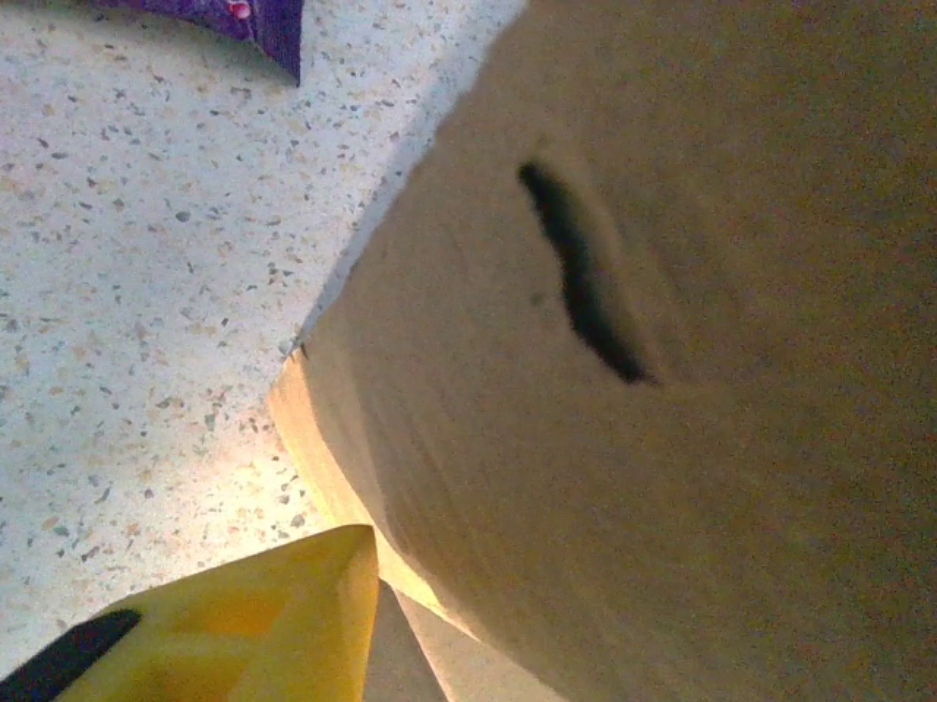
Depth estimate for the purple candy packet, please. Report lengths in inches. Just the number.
6.4
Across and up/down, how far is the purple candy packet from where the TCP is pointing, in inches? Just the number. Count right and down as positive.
[-2.4, -3.3]
